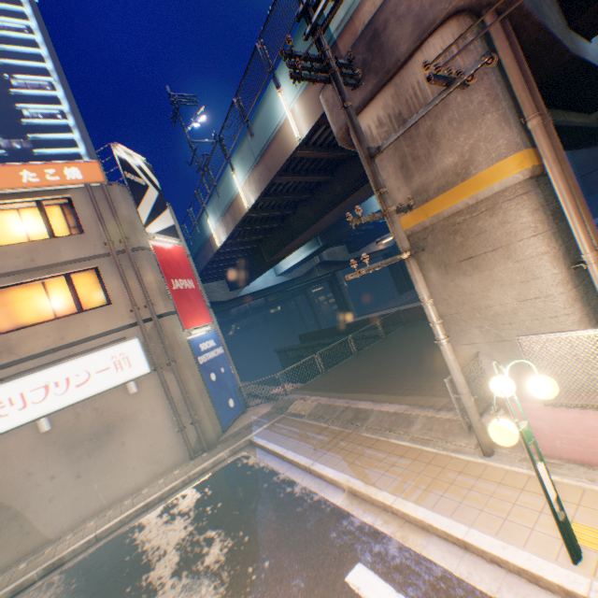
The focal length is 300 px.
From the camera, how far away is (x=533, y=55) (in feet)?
21.8

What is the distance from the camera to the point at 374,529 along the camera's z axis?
5348 millimetres

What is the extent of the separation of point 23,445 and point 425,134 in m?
14.5

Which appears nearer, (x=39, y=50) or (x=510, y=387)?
(x=510, y=387)

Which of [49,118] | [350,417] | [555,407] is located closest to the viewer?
[555,407]

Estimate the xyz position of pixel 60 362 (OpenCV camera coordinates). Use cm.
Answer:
(-856, 226, 1072)

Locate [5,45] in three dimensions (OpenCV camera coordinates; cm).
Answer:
(-3563, -3076, 3625)

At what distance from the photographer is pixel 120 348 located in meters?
11.3

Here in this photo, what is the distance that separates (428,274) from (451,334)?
1623 millimetres

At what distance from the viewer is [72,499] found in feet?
32.4

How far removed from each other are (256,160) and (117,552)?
14.0 meters

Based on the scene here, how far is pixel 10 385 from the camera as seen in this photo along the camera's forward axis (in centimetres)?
957

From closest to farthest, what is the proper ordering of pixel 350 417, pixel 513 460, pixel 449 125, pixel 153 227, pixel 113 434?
1. pixel 513 460
2. pixel 449 125
3. pixel 350 417
4. pixel 113 434
5. pixel 153 227

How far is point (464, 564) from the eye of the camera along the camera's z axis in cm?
415

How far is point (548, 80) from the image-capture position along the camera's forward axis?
770 centimetres

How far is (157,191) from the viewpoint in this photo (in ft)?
50.8

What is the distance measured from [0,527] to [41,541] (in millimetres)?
1219

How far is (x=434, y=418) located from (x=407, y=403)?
144 centimetres

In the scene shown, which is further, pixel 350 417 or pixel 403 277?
pixel 403 277

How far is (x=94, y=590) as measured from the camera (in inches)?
264

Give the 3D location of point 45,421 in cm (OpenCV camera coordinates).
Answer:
(-820, 397, 966)

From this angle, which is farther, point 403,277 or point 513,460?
point 403,277

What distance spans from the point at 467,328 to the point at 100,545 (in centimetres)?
1155
